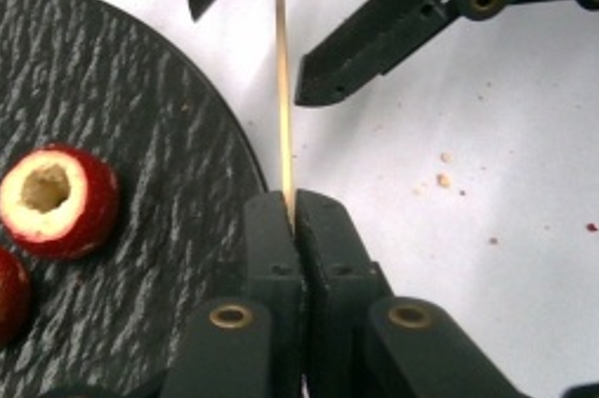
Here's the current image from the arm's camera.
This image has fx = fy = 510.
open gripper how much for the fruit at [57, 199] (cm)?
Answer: 3.0
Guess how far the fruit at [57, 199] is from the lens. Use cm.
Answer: 13.9
